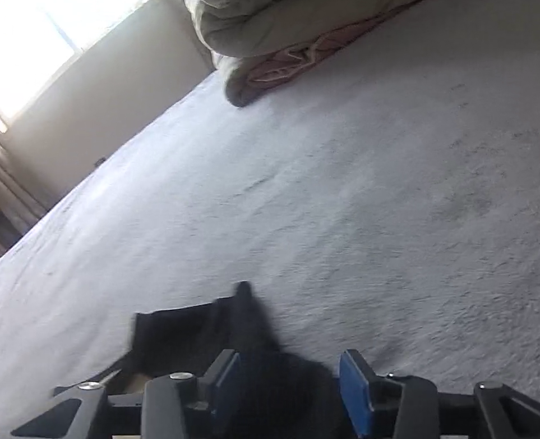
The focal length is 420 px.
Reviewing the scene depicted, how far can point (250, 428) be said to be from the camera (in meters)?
0.202

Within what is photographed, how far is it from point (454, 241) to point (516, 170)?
0.070 m

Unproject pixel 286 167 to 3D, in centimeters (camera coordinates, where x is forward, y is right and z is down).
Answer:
(44.6, 1.8, -5.6)

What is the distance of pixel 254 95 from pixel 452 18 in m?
0.388

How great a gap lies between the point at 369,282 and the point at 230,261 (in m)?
0.153

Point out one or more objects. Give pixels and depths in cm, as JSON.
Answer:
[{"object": "black sleeve", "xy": [263, 382], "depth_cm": 21.4}]

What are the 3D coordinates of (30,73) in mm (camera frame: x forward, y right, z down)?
(2185, -1502, -943)

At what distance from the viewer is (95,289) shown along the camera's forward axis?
1.766 ft

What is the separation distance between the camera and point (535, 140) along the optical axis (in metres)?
0.245

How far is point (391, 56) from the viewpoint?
0.516 meters

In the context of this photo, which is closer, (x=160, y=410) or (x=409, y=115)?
(x=160, y=410)

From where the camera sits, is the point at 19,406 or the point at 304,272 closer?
the point at 304,272

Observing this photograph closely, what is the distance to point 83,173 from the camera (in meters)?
2.425

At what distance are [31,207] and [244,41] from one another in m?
2.146

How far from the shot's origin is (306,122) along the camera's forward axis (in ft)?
1.679

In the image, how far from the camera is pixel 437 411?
0.071 meters

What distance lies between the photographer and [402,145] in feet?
1.126

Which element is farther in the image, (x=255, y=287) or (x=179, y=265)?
(x=179, y=265)
